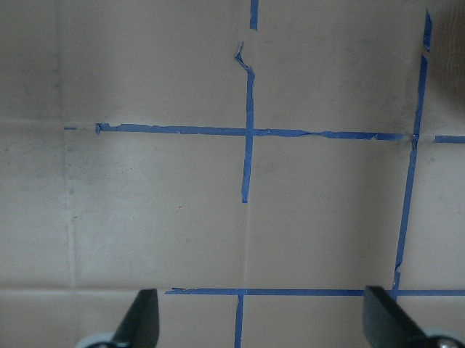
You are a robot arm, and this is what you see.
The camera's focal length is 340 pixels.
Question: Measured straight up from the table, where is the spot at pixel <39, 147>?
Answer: 0.000 metres

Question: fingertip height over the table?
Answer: 0.321 metres

